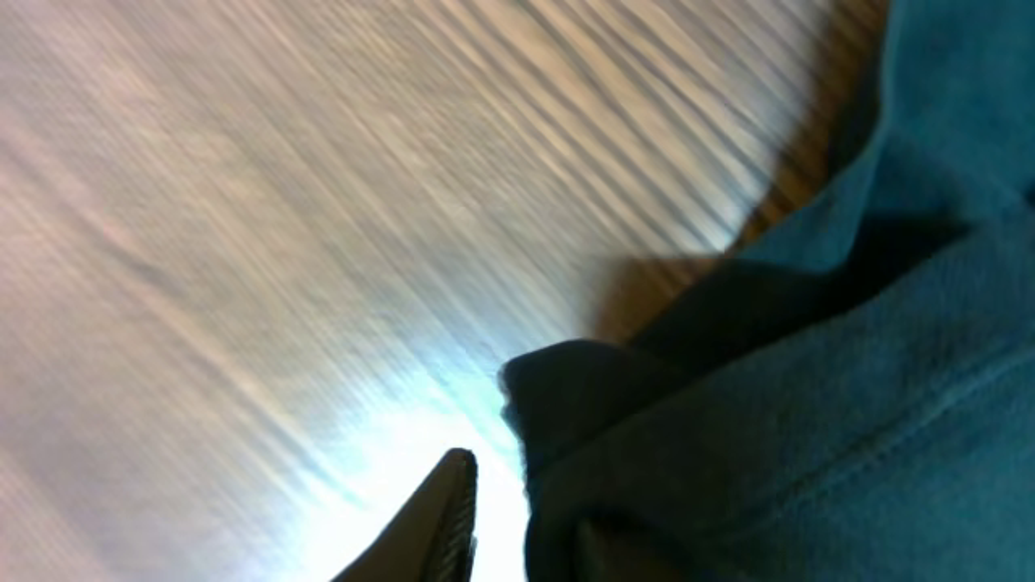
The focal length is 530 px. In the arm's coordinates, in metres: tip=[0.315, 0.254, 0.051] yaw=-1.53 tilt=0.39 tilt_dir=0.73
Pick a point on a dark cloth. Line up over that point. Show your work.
Dark cloth: at (788, 443)
Spot straight below the gripper: (564, 383)
Gap right in the image ≈ 0.059 m
Gap up in the image ≈ -0.008 m
Image right, in the arm's axes = (cos(yaw), sin(yaw)) = (cos(-1.53), sin(-1.53)) = (0.041, -0.999)
Image up, in the arm's axes = (-sin(yaw), cos(yaw)) = (0.999, 0.041)
Move = gap right · image right + gap up · image up = 0.059 · (0.041, -0.999) + (-0.008) · (0.999, 0.041) = (-0.006, -0.059) m
Goal = tip + move = (0.315, 0.254) + (-0.006, -0.059) = (0.309, 0.195) m
Length of the move = √((-0.006)² + (-0.059)²) = 0.059 m
Lined up already (within 0.02 m)? 0.059 ≥ 0.02, so no
